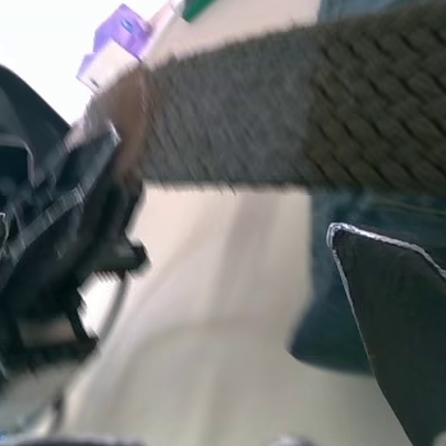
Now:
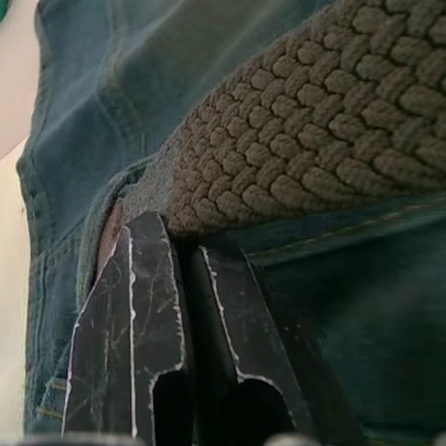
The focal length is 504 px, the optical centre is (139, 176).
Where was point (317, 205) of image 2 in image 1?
on the gripper
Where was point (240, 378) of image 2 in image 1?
on the gripper
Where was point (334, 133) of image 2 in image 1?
on the gripper
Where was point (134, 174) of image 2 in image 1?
out of view
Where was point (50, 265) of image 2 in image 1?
hidden
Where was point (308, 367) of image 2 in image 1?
on the gripper
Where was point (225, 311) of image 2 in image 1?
on the gripper
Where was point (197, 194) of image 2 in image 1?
on the gripper
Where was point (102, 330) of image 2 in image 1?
on the gripper
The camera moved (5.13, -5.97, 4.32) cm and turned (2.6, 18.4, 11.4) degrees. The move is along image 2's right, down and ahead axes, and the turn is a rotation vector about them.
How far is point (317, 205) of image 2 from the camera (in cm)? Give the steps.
Match in image 1: it moves with the camera, so can't triangulate
Depth ≈ 6.3 cm
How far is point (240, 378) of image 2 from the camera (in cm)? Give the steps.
Match in image 1: it moves with the camera, so can't triangulate
Depth ≈ 5.7 cm
